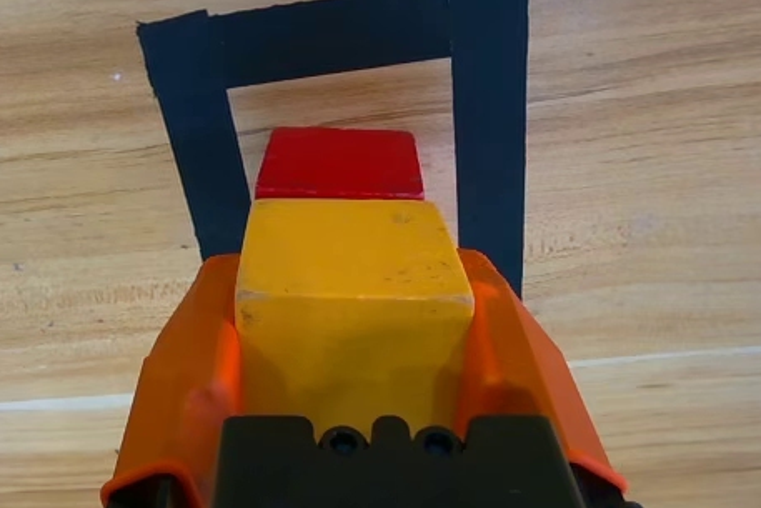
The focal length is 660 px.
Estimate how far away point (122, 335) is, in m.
0.231
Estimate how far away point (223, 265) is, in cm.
13.7
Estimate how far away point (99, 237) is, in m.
0.210
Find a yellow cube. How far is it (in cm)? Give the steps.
Location: (355, 302)
Edges: (235, 315), (470, 319)
Apparent size = √((470 − 235)² + (319 − 315)²) = 235 px
Actual size ≈ 4.1 cm
Depth = focal length × actual size ÷ apparent size = 660 × 4.1 ÷ 235 = 11.5 cm
